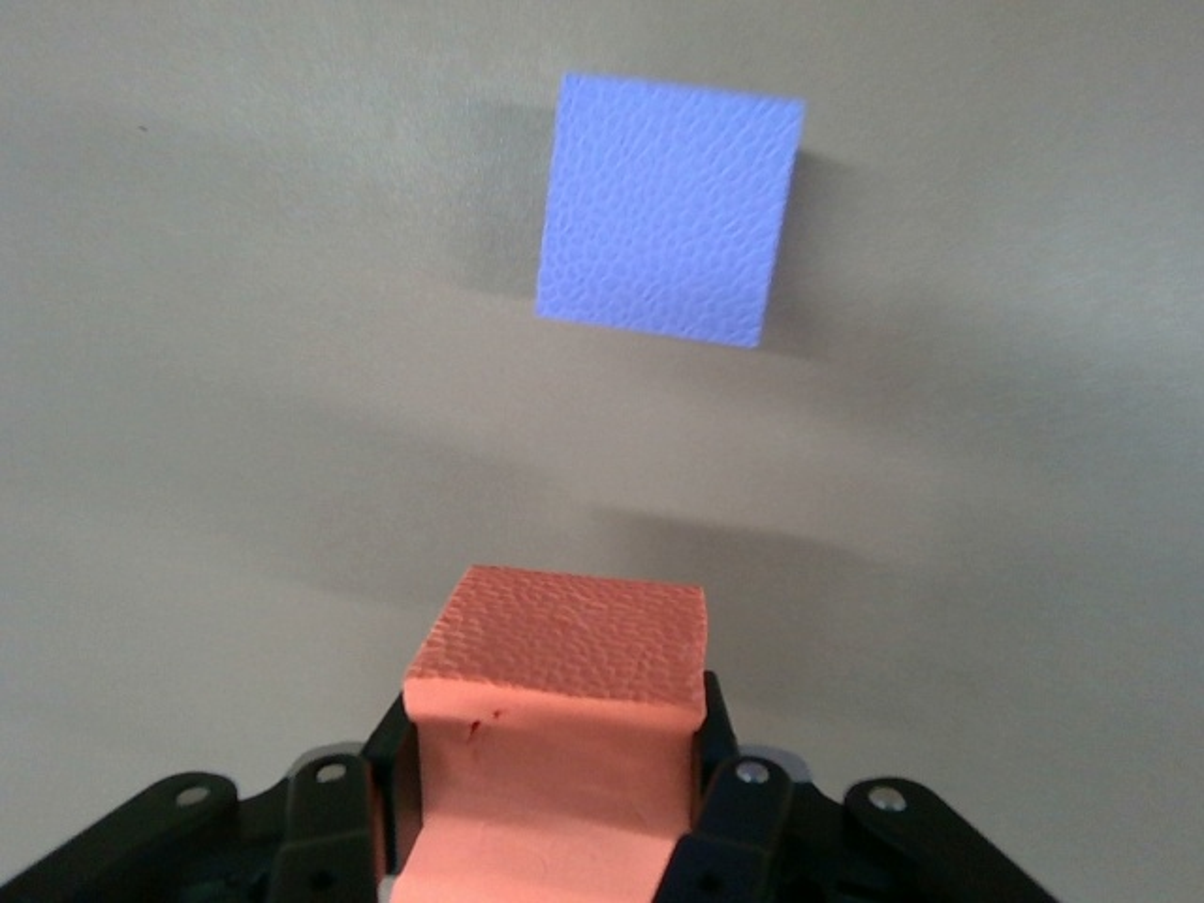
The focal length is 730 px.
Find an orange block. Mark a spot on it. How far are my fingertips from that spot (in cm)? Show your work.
Where the fingertips would meet: pixel (562, 735), depth ≈ 16.4 cm
Orange block: pixel (557, 700), depth ≈ 12.9 cm
Forward = object depth - fingertip depth = 12.9 - 16.4 = -3.5 cm
Right of the fingertips ≈ 0.1 cm
Down from the fingertips ≈ -2.0 cm
Distance = sqrt(forward^2 + right^2 + down^2) = sqrt((-3.5)^2 + 0.1^2 + (-2.0)^2) = 4.0 cm
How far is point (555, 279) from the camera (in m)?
0.19
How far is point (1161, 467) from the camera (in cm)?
24.4
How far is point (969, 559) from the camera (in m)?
0.26
